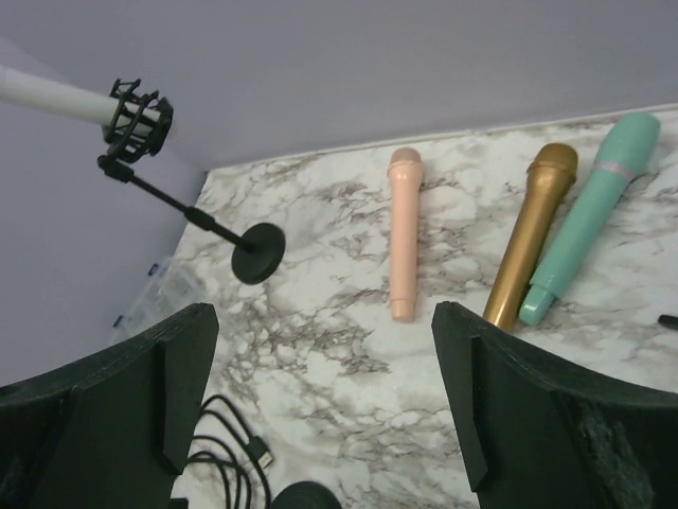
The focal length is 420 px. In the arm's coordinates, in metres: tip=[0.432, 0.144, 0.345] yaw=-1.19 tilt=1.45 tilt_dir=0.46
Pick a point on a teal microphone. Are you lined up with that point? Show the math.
Teal microphone: at (627, 147)
Going straight down, the gripper lands at: (526, 432)
Gap right in the picture ~ 0.160 m
Gap up in the picture ~ 0.235 m
Picture right, in the arm's axes = (cos(yaw), sin(yaw)) = (cos(-1.19), sin(-1.19)) = (0.372, -0.928)
Picture up, in the arm's axes = (-sin(yaw), cos(yaw)) = (0.928, 0.372)
Move = gap right * picture right + gap up * picture up = 0.160 * (0.372, -0.928) + 0.235 * (0.928, 0.372) = (0.278, -0.061) m
Goal = tip + move = (0.432, 0.144) + (0.278, -0.061) = (0.710, 0.083) m
Distance to move = sqrt(0.278**2 + (-0.061)**2) = 0.285 m
Lined up (within 0.02 m)? 0.285 >= 0.02, so no
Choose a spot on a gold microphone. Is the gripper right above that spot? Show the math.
Gold microphone: at (552, 172)
Going straight down, the gripper lands at: (526, 432)
Gap right in the picture ~ 0.093 m
Gap up in the picture ~ 0.237 m
Picture right, in the arm's axes = (cos(yaw), sin(yaw)) = (cos(-1.19), sin(-1.19)) = (0.372, -0.928)
Picture up, in the arm's axes = (-sin(yaw), cos(yaw)) = (0.928, 0.372)
Move = gap right * picture right + gap up * picture up = 0.093 * (0.372, -0.928) + 0.237 * (0.928, 0.372) = (0.255, 0.002) m
Goal = tip + move = (0.432, 0.144) + (0.255, 0.002) = (0.687, 0.146) m
Distance to move = sqrt(0.255**2 + 0.002**2) = 0.255 m
Lined up (within 0.02 m)? 0.255 >= 0.02, so no
